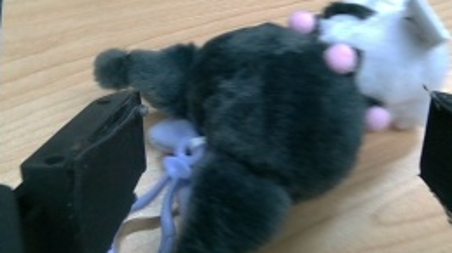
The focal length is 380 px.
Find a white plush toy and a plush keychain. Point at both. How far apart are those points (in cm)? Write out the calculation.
White plush toy: pixel (384, 32), depth ≈ 13.2 cm
Plush keychain: pixel (274, 110), depth ≈ 12.0 cm
Gap in the image plane ≈ 4.7 cm
Depth gap = 13.2 - 12.0 = 1.2 cm
Distance = sqrt(gap in the image plane^2 + depth gap^2) = sqrt(4.7^2 + 1.2^2) = 4.9 cm
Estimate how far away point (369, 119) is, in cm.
13.7
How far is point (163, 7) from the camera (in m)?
0.215
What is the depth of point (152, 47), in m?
0.196
